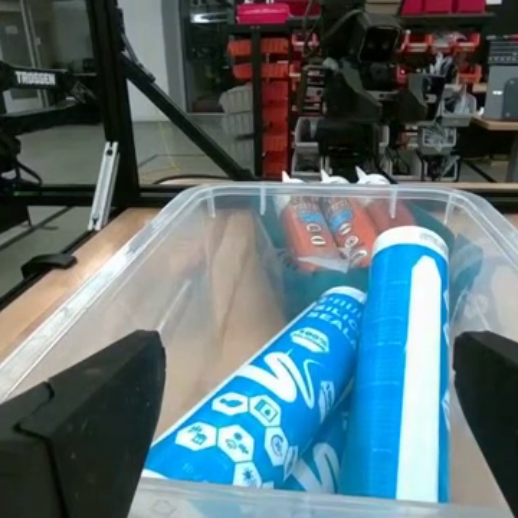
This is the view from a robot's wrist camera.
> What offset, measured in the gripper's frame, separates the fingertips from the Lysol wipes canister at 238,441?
left by 1.9 cm, down by 6.0 cm and forward by 3.5 cm
